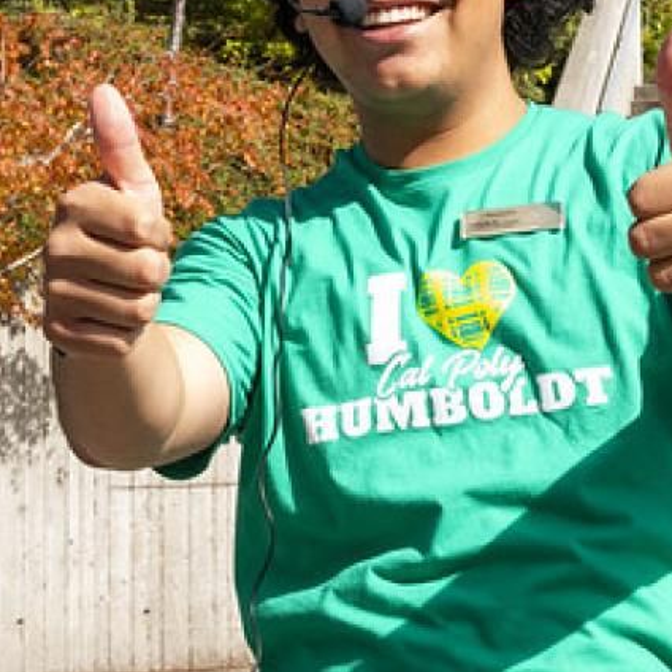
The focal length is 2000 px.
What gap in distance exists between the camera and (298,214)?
207 centimetres

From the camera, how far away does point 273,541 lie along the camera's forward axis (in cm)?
191

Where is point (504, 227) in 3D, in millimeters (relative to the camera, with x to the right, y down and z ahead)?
(160, -103, 1891)

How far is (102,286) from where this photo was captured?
1671 millimetres

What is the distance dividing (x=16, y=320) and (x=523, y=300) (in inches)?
293

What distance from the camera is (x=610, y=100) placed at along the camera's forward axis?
13909 millimetres

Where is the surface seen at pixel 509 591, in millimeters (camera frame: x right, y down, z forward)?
(152, 224, 1774)

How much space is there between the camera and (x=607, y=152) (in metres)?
1.94

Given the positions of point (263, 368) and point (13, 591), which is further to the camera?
point (13, 591)

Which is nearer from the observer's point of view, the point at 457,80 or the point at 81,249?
the point at 81,249

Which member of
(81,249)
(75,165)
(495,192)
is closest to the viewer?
(81,249)

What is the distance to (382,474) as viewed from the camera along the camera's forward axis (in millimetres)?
1817

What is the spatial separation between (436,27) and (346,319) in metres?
0.32

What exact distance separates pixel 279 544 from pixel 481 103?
500 millimetres

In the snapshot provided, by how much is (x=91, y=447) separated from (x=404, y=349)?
1.00 feet

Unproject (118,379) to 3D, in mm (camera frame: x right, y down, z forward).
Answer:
(-193, 38, 1780)

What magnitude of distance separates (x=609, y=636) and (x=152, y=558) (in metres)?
7.58

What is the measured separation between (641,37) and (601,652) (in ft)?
51.3

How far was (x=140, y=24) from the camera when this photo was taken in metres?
14.6

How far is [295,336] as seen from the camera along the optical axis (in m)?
1.96

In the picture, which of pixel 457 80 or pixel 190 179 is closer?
pixel 457 80

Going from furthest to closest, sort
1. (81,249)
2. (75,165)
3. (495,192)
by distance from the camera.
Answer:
(75,165)
(495,192)
(81,249)

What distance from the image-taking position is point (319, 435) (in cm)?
187
